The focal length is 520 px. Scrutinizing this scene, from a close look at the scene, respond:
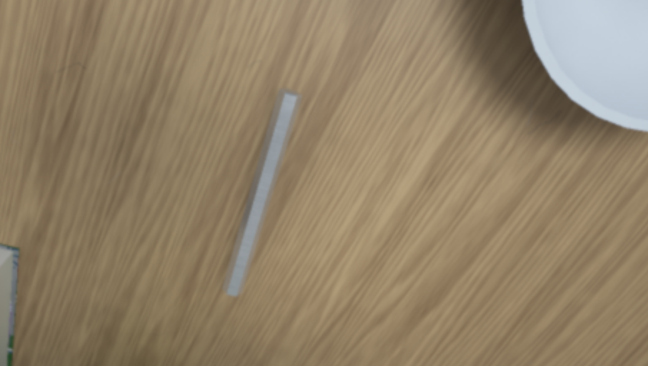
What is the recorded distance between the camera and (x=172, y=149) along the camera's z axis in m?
0.186

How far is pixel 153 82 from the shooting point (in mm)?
177

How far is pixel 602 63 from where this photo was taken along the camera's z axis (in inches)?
6.98

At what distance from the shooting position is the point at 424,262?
0.214 meters

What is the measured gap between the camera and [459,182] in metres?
0.202

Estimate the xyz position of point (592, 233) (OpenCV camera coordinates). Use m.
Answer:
(0.101, 0.021, 0.215)

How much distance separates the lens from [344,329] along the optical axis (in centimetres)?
22.3

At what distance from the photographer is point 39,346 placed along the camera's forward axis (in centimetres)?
21.3

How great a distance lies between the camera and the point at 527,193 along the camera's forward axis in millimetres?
206

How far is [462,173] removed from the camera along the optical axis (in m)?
0.201
